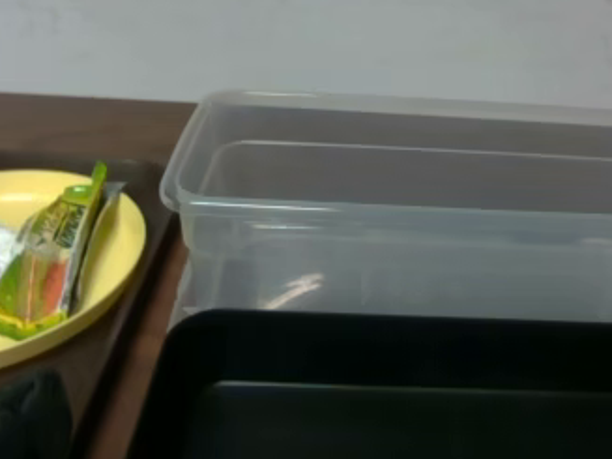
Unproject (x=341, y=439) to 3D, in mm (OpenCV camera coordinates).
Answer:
(17, 95, 282)

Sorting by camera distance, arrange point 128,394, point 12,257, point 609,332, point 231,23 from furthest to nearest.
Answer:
point 231,23 → point 12,257 → point 128,394 → point 609,332

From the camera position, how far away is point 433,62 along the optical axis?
553mm

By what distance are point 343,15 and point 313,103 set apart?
20.5cm

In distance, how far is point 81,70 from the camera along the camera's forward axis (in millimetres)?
590

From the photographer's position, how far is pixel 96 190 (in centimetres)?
39.4

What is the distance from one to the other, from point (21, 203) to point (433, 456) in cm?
31.9

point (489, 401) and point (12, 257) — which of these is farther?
point (12, 257)

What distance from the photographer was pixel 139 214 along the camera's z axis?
0.40 meters

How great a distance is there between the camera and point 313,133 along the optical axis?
37.8cm

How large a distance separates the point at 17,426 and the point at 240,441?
0.21 meters

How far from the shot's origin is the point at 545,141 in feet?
1.22

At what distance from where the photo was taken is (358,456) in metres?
0.28

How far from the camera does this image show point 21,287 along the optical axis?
0.34 meters

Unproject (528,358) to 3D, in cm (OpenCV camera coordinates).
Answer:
(10.8, 6.3, 29.0)

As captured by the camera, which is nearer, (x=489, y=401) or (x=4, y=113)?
(x=489, y=401)

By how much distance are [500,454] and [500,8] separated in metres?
0.40

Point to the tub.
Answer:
(474, 216)
